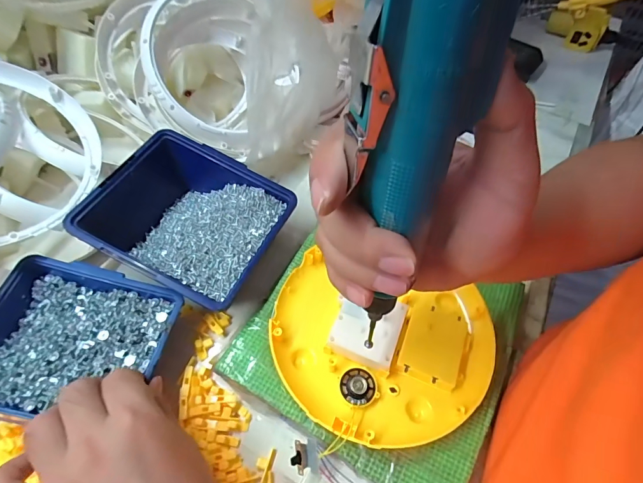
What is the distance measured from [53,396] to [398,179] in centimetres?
29.9

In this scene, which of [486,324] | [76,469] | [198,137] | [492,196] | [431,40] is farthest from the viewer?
[198,137]

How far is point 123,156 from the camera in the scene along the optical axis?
474 mm

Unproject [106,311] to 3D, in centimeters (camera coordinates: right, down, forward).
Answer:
(-18.3, 5.9, 31.8)

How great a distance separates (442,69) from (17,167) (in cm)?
47.9

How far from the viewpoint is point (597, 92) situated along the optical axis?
0.571m

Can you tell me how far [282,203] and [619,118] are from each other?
651 millimetres

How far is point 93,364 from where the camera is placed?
0.299m

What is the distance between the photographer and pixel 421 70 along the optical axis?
11.6 cm

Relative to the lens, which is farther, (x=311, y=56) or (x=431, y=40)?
(x=311, y=56)

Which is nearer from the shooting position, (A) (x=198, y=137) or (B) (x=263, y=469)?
(B) (x=263, y=469)

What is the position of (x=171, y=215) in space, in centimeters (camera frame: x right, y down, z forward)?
(-16.5, -2.9, 41.3)

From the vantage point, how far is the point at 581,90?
57.6cm

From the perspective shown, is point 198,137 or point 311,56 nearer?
point 311,56

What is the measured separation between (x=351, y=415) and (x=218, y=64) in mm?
448

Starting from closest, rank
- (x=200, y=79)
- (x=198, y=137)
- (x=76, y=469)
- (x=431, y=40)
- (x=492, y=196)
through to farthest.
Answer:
(x=431, y=40) → (x=492, y=196) → (x=76, y=469) → (x=198, y=137) → (x=200, y=79)

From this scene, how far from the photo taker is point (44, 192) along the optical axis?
16.94 inches

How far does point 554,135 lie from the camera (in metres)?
0.530

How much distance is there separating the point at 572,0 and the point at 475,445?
55.7 centimetres

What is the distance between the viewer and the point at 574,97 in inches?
22.37

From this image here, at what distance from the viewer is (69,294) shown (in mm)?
325

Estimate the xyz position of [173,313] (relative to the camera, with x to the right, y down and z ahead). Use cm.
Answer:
(-12.5, 6.0, 31.6)

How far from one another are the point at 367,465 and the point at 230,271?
0.631 ft
